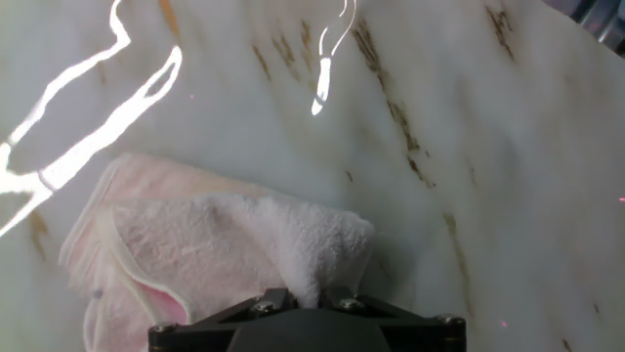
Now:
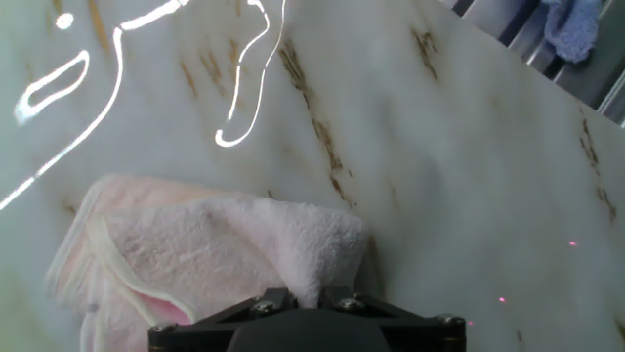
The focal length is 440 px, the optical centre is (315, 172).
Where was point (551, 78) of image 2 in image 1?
[622, 56]
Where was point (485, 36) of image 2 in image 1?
[559, 14]
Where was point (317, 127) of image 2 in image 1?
[393, 109]
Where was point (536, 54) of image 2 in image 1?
[608, 31]
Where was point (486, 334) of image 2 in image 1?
[565, 311]
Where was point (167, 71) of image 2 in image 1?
[239, 54]
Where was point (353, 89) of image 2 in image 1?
[428, 70]
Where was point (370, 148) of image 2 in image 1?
[447, 129]
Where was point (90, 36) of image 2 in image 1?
[159, 21]
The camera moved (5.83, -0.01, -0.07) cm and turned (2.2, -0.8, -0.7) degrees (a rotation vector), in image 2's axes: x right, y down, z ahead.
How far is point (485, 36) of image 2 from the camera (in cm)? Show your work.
In image 1: (559, 14)
Lens distortion: small
With the camera's turn undone = (559, 14) rotated by (-2.2, 0.8, 0.7) degrees = (566, 35)
Parallax in x = 566 − 485 = 81 px
Pixels from centre = 566 − 315 = 251 px
Depth = (focal length × move right − pixels from centre × move ahead) ÷ parallax = (440 × 5.83 − 251 × (-0.07)) ÷ 81 = (2565.2 − (-17.57)) ÷ 81 = 2582.77 ÷ 81 = 31.9 cm
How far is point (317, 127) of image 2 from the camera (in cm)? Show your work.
In image 1: (393, 109)
Lens distortion: small
With the camera's turn undone = (393, 109) rotated by (-2.2, 0.8, 0.7) degrees = (400, 127)
Parallax in x = 400 − 317 = 83 px
Pixels from centre = 400 − 315 = 85 px
Depth = (focal length × move right − pixels from centre × move ahead) ÷ parallax = (440 × 5.83 − 85 × (-0.07)) ÷ 83 = (2565.2 − (-5.95)) ÷ 83 = 2571.15 ÷ 83 = 31.0 cm
